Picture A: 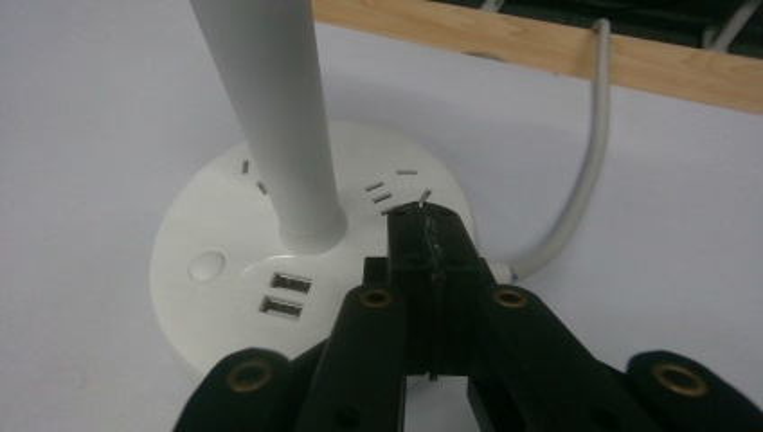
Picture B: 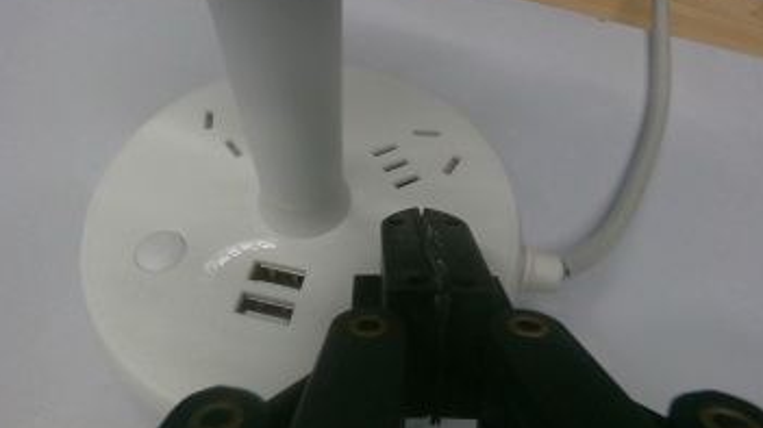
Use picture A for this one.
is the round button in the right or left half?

left

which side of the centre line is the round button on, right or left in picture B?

left

